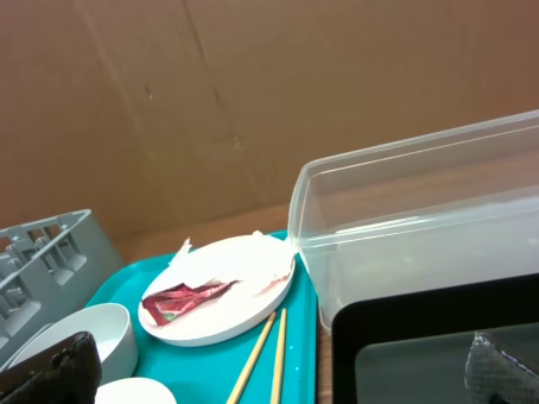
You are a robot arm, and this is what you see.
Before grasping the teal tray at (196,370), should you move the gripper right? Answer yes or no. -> no
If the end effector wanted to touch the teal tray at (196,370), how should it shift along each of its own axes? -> left 7.9 centimeters / down 20.7 centimeters / forward 18.8 centimeters
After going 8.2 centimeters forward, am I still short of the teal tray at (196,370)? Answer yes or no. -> yes
